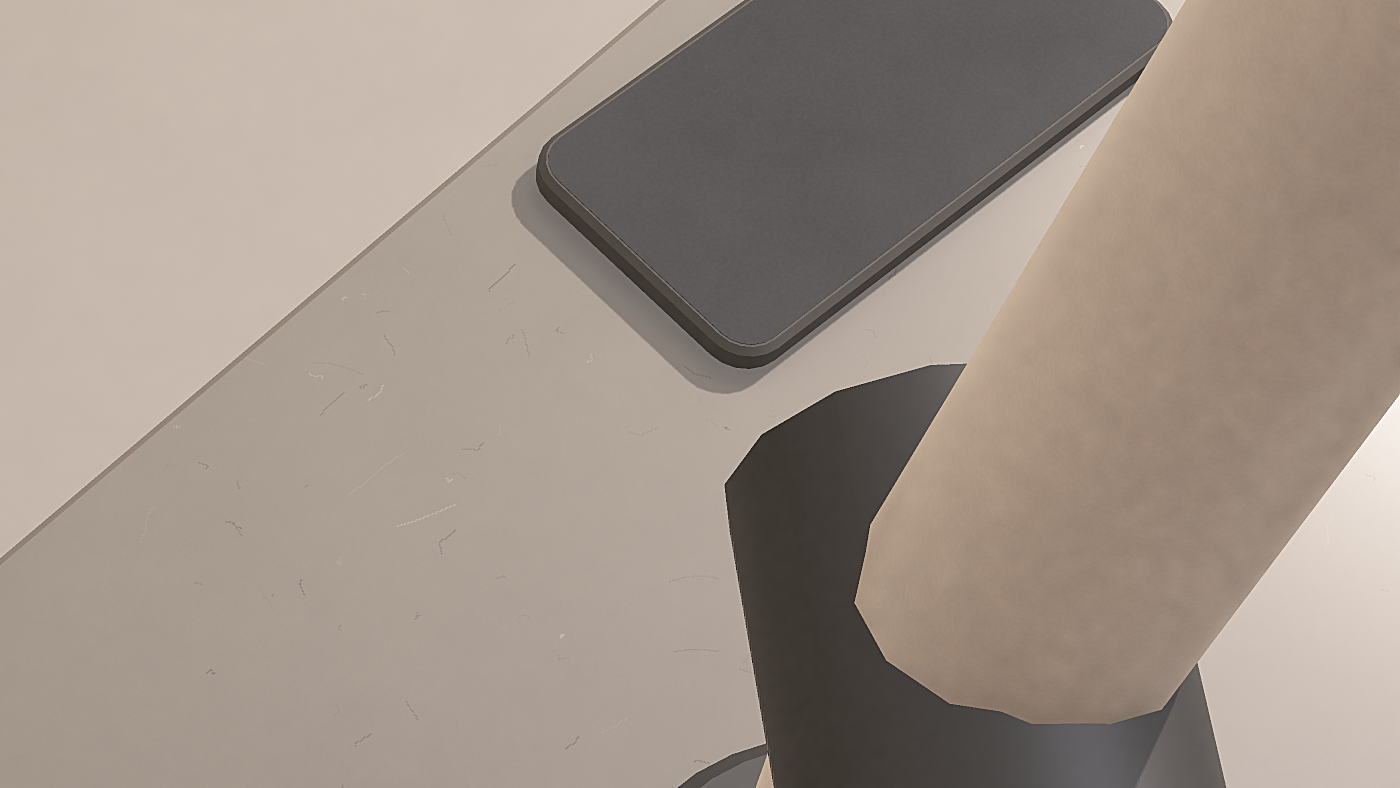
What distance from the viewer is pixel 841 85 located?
988 mm

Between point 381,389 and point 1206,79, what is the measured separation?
36.6cm

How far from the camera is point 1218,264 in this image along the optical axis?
2.004 ft

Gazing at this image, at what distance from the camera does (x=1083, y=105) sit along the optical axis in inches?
39.22

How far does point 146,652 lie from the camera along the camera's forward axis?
0.90 meters

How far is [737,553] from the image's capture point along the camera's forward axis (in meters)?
0.76

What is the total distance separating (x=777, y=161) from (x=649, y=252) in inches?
1.55

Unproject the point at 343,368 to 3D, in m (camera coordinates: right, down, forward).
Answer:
(-0.076, -0.005, 0.938)

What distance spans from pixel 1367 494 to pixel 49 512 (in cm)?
94.6

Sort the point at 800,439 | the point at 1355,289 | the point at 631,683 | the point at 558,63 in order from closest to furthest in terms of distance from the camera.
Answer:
1. the point at 1355,289
2. the point at 800,439
3. the point at 631,683
4. the point at 558,63

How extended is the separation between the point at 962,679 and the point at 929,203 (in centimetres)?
28.5

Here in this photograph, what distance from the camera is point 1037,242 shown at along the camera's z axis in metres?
0.98

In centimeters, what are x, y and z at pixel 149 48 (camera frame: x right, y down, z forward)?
(-24.3, -15.2, 194.4)

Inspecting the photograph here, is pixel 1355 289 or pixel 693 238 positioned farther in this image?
pixel 693 238

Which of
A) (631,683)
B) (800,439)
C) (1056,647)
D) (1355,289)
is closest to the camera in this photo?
(1355,289)

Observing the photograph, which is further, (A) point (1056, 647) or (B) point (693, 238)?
(B) point (693, 238)

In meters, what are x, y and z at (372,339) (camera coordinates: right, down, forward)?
(-0.070, -0.012, 0.943)

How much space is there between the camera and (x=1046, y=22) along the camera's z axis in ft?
3.30

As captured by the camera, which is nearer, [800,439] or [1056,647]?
[1056,647]

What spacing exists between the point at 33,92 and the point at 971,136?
1002 mm

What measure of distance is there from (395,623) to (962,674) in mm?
229

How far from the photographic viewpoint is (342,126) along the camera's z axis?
1.94m

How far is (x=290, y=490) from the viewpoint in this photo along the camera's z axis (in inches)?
36.23
